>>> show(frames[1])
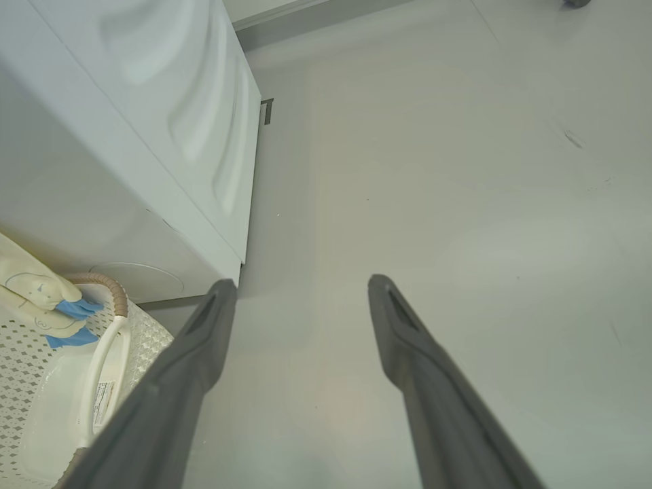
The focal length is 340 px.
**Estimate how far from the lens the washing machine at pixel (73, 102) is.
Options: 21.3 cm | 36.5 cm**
21.3 cm

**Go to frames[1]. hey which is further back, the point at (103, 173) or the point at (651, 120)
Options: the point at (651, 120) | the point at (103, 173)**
the point at (651, 120)

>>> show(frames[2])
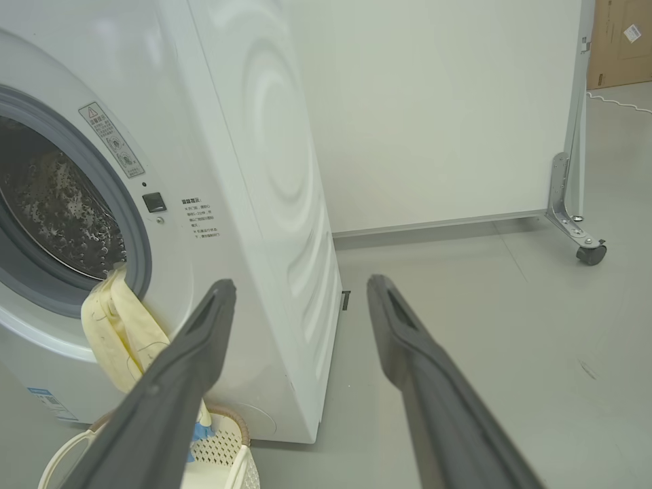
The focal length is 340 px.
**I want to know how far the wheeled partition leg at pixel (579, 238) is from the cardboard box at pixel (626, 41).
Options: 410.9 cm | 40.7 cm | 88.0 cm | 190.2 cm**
190.2 cm

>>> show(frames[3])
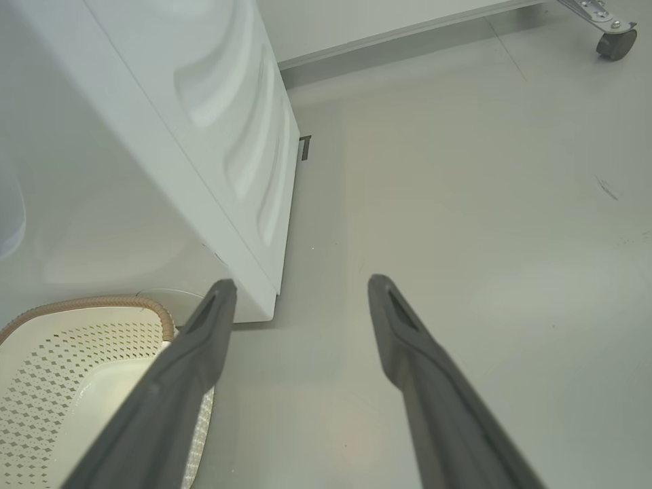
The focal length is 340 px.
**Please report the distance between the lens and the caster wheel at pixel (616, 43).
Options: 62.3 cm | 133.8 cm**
62.3 cm

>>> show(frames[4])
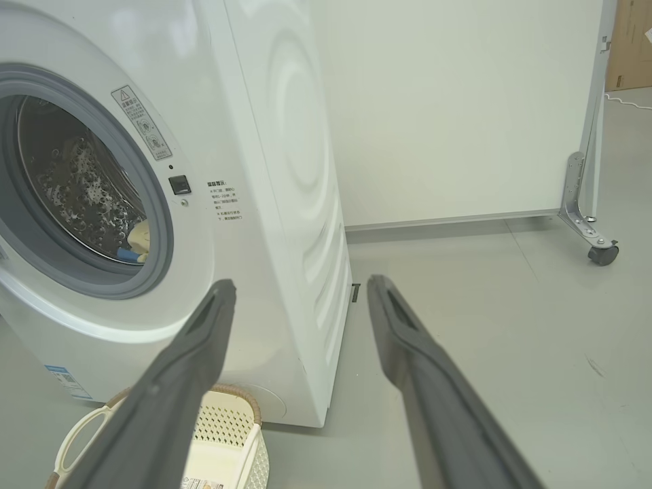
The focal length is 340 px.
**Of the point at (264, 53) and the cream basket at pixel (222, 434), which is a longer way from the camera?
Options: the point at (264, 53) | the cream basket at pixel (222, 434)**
the cream basket at pixel (222, 434)

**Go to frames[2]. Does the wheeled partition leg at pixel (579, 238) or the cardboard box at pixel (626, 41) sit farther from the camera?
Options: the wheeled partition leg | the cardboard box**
the cardboard box

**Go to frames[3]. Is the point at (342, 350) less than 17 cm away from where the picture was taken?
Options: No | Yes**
No

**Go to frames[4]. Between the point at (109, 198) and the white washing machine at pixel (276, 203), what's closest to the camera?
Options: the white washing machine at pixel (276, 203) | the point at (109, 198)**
the white washing machine at pixel (276, 203)

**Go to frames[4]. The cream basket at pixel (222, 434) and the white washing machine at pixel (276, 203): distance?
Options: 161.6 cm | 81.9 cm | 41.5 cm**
41.5 cm

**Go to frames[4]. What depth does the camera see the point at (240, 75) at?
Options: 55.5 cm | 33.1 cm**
33.1 cm

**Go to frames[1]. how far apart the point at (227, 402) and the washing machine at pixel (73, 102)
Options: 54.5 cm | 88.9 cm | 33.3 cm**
33.3 cm

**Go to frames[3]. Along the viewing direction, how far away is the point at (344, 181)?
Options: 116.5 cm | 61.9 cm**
61.9 cm

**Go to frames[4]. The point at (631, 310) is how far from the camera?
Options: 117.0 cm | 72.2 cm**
72.2 cm

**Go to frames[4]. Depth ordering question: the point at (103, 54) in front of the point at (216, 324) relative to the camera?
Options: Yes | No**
No

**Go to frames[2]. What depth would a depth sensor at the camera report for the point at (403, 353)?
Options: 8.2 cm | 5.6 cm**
8.2 cm

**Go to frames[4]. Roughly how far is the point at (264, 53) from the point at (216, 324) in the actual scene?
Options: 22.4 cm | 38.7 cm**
38.7 cm

